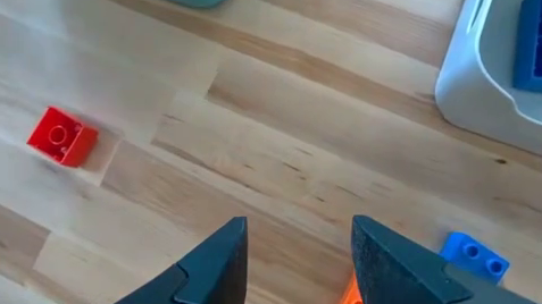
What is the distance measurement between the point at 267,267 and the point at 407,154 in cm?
12.5

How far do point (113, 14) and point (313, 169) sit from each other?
0.671 feet

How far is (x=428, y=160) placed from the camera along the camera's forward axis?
258 mm

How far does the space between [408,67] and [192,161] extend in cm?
17.2

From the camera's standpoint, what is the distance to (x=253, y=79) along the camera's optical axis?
280 millimetres

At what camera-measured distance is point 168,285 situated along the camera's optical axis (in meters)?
0.064

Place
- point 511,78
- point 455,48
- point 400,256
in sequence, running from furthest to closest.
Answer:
point 511,78 > point 455,48 > point 400,256

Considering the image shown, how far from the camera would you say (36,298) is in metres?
0.260

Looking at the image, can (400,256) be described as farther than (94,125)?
No

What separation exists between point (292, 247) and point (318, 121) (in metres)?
0.092

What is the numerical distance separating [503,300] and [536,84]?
24.2cm

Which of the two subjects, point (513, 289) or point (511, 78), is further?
point (511, 78)

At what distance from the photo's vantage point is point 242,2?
11.56 inches

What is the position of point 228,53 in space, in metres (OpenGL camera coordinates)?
(-0.032, 0.075, -0.286)

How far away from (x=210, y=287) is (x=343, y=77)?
23.4cm

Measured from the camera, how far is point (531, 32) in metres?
0.249

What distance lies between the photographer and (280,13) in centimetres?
28.9

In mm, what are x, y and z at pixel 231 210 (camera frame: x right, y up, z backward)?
(-28, -42, -262)

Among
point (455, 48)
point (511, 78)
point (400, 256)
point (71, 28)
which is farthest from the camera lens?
point (71, 28)

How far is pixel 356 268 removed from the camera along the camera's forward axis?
0.099 meters

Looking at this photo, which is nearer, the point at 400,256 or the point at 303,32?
the point at 400,256

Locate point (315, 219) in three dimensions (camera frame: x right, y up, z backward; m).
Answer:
(0.031, -0.047, -0.256)

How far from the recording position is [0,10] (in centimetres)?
31.1
